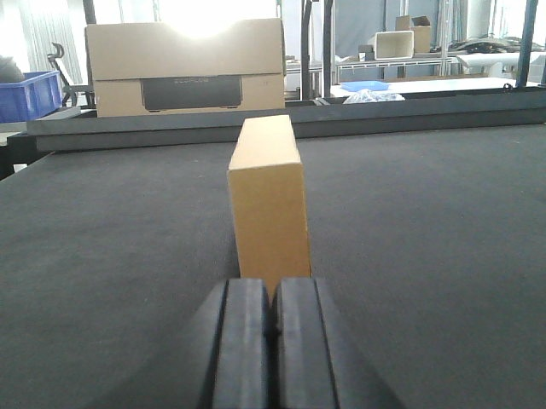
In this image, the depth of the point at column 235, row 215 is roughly 27.4 centimetres.
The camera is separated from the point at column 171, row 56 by 99.6 centimetres.
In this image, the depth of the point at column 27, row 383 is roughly 30.7 centimetres.
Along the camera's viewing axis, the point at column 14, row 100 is 155.5 centimetres out.
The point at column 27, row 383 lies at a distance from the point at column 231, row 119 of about 78.5 centimetres.
